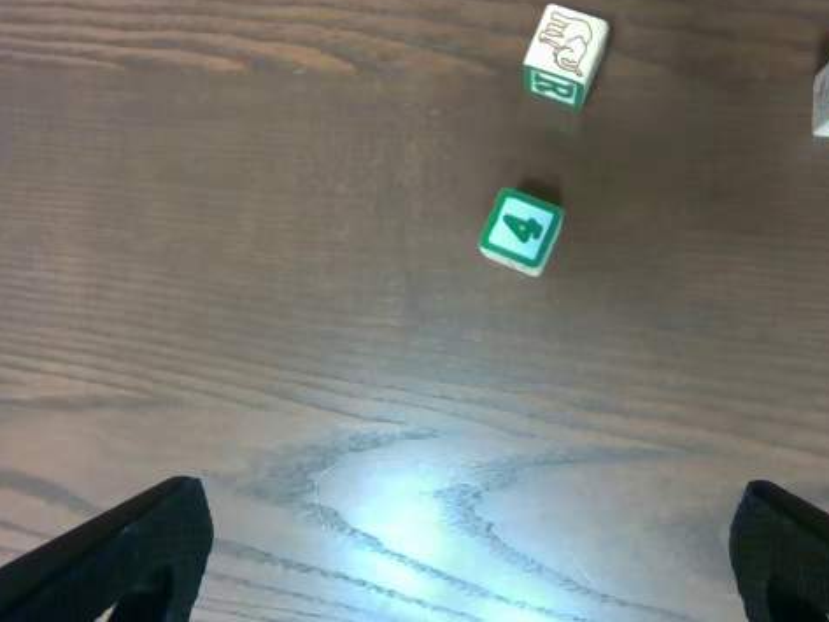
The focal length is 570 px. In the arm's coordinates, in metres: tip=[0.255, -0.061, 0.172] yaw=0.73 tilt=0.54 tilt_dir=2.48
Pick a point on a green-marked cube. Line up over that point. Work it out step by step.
Green-marked cube: pixel (524, 219)
Spot straight below the gripper: (505, 406)
Gap right in the picture ≈ 0.010 m
Gap up in the picture ≈ 0.084 m
Picture right, in the arm's axes = (cos(yaw), sin(yaw)) = (cos(0.73), sin(0.73)) = (0.745, 0.667)
Picture up, in the arm's axes = (-sin(yaw), cos(yaw)) = (-0.667, 0.745)
Move = gap right * picture right + gap up * picture up = 0.010 * (0.745, 0.667) + 0.084 * (-0.667, 0.745) = (-0.049, 0.069) m
Target = tip + move = (0.255, -0.061) + (-0.049, 0.069) = (0.206, 0.008) m
Distance to move = sqrt((-0.049)^2 + 0.069^2) = 0.085 m
Already lined up (within 0.02 m)? 0.085 >= 0.02, so no
